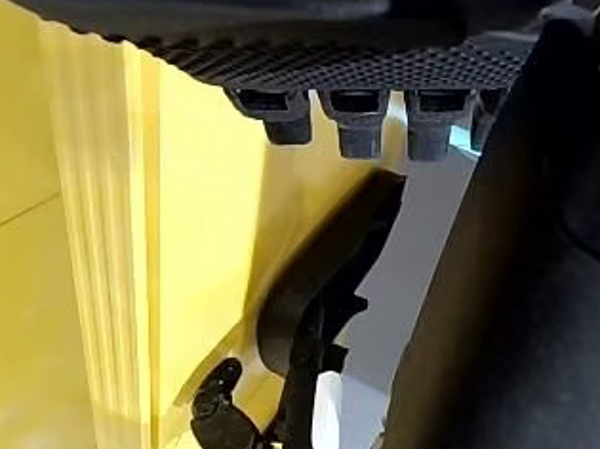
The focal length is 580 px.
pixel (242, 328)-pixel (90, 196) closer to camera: pixel (90, 196)
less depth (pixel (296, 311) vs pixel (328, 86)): pixel (328, 86)
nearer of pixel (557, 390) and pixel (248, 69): pixel (557, 390)
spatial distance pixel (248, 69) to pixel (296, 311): 0.39 metres
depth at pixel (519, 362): 0.09 metres
